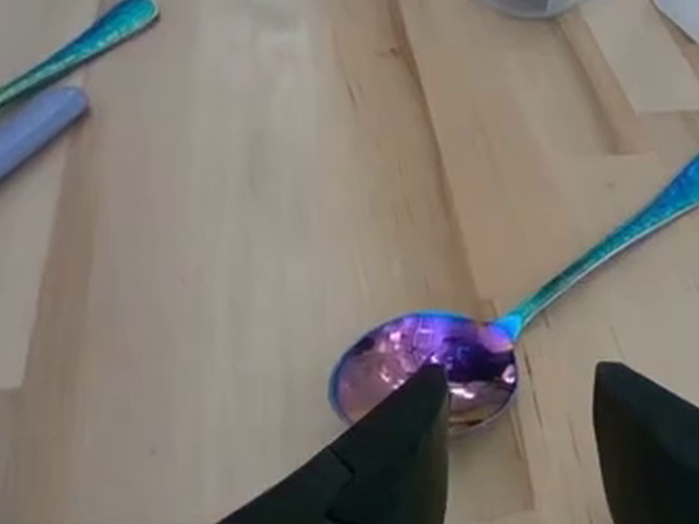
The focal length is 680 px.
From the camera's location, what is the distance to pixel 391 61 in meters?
0.314

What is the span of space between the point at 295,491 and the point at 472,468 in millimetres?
146

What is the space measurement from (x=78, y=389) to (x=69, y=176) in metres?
0.090

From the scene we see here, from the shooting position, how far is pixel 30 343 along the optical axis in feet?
0.745

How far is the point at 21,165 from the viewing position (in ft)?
0.899

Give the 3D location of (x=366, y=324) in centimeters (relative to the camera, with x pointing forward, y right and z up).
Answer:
(22.8, 0.6, -2.1)

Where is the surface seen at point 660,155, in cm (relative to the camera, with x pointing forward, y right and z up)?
(27.6, 13.4, 4.6)

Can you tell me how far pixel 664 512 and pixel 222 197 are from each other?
0.213 m

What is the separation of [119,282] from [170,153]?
6.1 cm

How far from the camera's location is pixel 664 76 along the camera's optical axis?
310 millimetres

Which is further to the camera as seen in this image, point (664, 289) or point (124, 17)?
point (124, 17)

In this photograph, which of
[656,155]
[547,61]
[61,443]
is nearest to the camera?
[61,443]

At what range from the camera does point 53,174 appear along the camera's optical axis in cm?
27.1

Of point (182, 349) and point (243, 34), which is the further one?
point (243, 34)

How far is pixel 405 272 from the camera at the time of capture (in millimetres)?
241

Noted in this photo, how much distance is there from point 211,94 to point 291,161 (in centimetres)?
5.2

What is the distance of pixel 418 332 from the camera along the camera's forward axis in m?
0.194

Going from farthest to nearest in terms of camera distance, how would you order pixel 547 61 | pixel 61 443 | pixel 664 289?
1. pixel 547 61
2. pixel 664 289
3. pixel 61 443

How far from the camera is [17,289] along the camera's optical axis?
0.786 ft

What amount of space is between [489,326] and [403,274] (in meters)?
0.043

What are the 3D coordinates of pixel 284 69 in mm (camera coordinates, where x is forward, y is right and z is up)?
(310, -27, 85)

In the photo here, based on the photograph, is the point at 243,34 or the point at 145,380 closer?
the point at 145,380

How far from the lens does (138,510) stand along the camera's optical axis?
195mm
